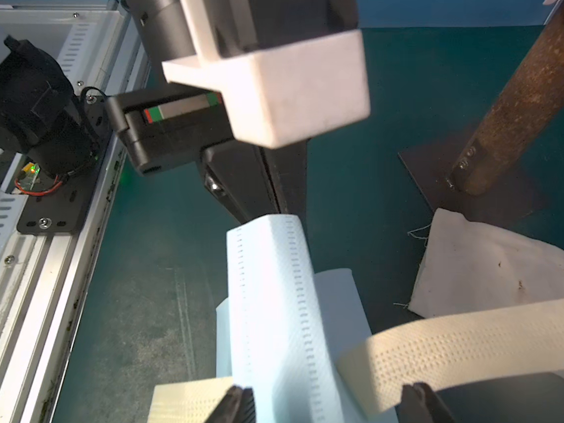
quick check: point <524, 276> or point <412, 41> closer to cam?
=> Point <524, 276>.
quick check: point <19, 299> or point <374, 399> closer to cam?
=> Point <374, 399>.
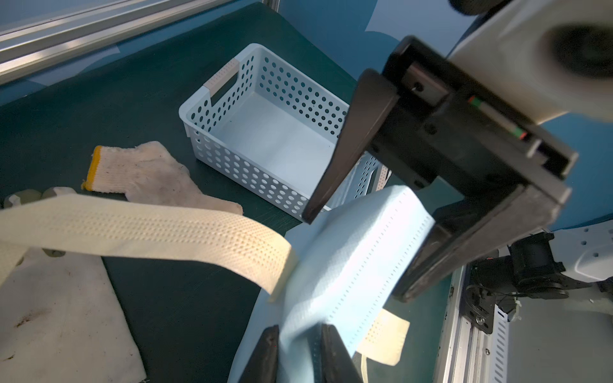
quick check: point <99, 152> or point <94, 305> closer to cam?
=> Point <94, 305>.
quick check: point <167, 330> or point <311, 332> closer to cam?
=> Point <311, 332>.
